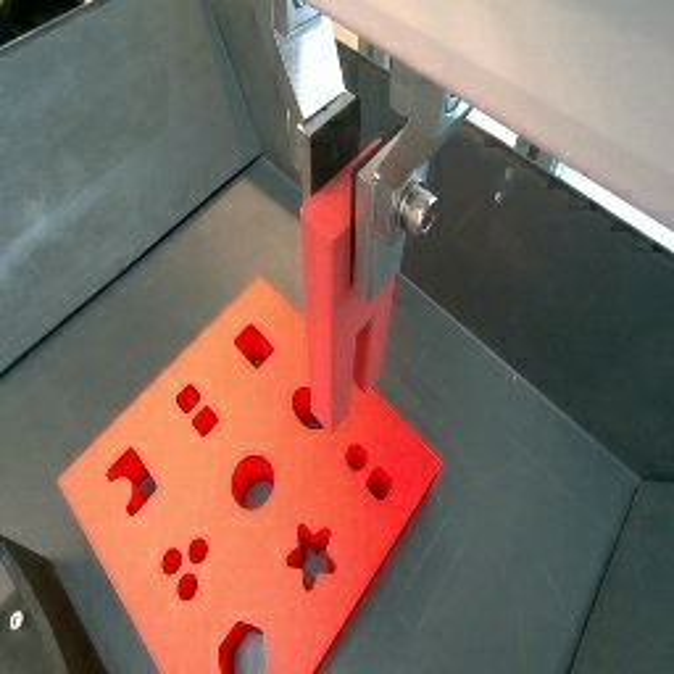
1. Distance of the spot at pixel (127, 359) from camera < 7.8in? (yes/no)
No.
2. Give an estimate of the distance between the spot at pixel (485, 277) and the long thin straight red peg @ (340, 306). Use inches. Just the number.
12.1
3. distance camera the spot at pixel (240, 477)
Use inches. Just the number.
13.8
